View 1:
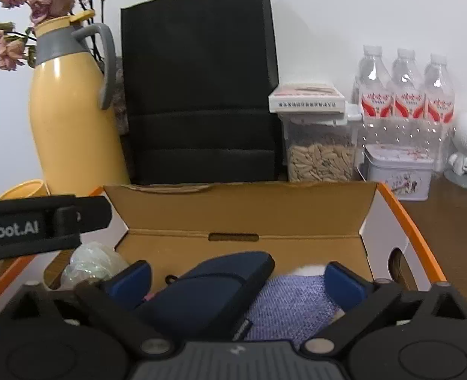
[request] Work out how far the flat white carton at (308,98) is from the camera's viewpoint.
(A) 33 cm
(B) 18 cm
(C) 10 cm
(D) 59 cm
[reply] (A) 33 cm
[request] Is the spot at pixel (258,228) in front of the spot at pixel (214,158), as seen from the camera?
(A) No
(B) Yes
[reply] (B) Yes
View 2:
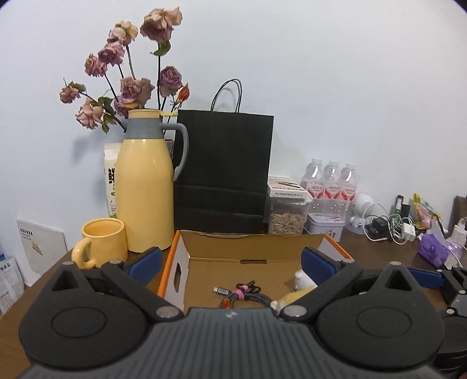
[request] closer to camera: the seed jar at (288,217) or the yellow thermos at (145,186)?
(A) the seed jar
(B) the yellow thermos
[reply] (B) the yellow thermos
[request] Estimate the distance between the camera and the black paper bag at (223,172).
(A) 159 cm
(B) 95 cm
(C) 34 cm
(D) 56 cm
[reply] (D) 56 cm
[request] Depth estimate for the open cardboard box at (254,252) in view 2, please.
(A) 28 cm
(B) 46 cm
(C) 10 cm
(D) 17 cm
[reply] (B) 46 cm
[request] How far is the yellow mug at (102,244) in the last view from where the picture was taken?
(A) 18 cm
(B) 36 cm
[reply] (B) 36 cm
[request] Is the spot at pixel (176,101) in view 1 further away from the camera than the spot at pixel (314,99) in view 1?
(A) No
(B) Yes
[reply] (B) Yes
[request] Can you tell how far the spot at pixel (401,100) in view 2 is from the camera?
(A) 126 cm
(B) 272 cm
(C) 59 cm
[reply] (C) 59 cm
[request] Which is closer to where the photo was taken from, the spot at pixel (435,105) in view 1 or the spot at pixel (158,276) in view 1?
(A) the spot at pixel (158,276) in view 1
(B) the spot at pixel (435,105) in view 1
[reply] (A) the spot at pixel (158,276) in view 1
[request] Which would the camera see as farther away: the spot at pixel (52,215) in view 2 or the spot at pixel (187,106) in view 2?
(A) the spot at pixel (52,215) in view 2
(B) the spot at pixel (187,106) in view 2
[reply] (A) the spot at pixel (52,215) in view 2
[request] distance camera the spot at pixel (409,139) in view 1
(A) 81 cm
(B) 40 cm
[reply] (B) 40 cm
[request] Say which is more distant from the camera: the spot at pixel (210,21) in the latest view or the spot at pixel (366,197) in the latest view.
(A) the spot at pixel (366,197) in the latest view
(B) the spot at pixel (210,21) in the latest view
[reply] (A) the spot at pixel (366,197) in the latest view
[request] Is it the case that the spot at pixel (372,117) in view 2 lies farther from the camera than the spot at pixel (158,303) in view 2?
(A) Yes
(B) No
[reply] (A) Yes
